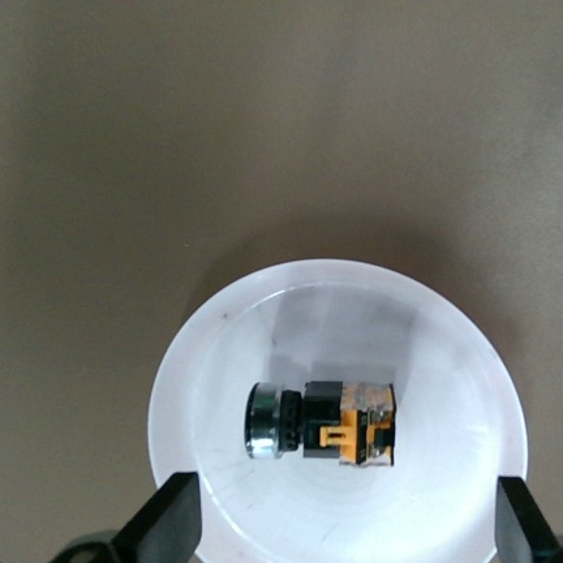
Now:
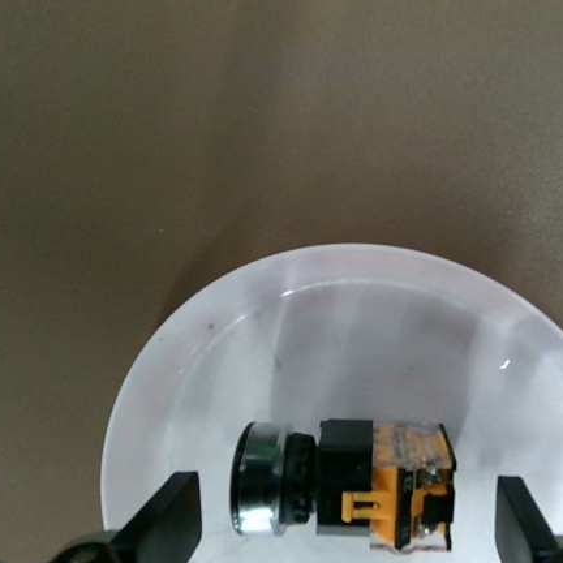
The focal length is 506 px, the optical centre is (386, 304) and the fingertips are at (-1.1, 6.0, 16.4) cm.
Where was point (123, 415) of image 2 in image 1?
[165, 378]
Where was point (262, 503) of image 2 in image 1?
[266, 436]
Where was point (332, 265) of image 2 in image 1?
[312, 273]
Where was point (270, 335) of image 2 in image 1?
[268, 321]
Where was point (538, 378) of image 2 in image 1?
[457, 352]
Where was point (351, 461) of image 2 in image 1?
[326, 407]
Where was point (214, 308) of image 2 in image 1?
[227, 303]
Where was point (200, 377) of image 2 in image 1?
[218, 351]
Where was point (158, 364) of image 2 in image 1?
[187, 344]
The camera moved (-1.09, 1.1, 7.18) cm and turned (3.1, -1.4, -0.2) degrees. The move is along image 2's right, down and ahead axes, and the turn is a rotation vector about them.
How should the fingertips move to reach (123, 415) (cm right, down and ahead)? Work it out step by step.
Match in image 1: (165, 378)
Lens distortion: small
With the camera's turn undone = (165, 378) rotated by (-3.1, 1.4, 0.2) degrees = (177, 405)
Shift in x = 177 − 123 = 54 px
Pixels from centre = 177 − 386 = -209 px
Depth = (focal length × move right − pixels from centre × move ahead) ÷ shift = (506 × (-1.09) − (-209) × 7.18) ÷ 54 = (-551.54 − (-1500.62)) ÷ 54 = 949.08 ÷ 54 = 17.6 cm
Right of the camera = (x − centre x) × depth ÷ focal length = (123 − 386) × 17.6 ÷ 506 = -9.1 cm
Down from the camera = (y − centre y) × depth ÷ focal length = (415 − 304) × 17.6 ÷ 506 = 3.9 cm
From the fingertips = (right, down, depth) − fingertips = (-9.1, 3.9, 17.6) − (-1.1, 6.0, 16.4) = (-8.0, -2.1, 1.2) cm
Would the fingertips close on that exact spot? no
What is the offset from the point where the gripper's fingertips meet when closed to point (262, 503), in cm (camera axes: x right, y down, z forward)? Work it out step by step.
Match in image 1: (266, 436)
Lens distortion: small
With the camera's turn undone = (266, 436) rotated by (-3.1, 1.4, 0.2) degrees = (277, 464)
Shift in y = 464 − 503 = -39 px
Pixels from centre = 464 − 304 = 160 px
Depth = (focal length × move down − pixels from centre × move ahead) ÷ shift = (506 × 1.1 − 160 × 7.18) ÷ (-39) = (556.6 − 1148.8) ÷ (-39) = -592.2 ÷ (-39) = 15.2 cm
Right of the camera = (x − centre x) × depth ÷ focal length = (262 − 386) × 15.2 ÷ 506 = -3.7 cm
Down from the camera = (y − centre y) × depth ÷ focal length = (503 − 304) × 15.2 ÷ 506 = 6.0 cm
From the fingertips = (right, down, depth) − fingertips = (-3.7, 6.0, 15.2) − (-1.1, 6.0, 16.4) = (-2.6, 0.0, -1.2) cm
Would the fingertips close on that exact spot? maybe
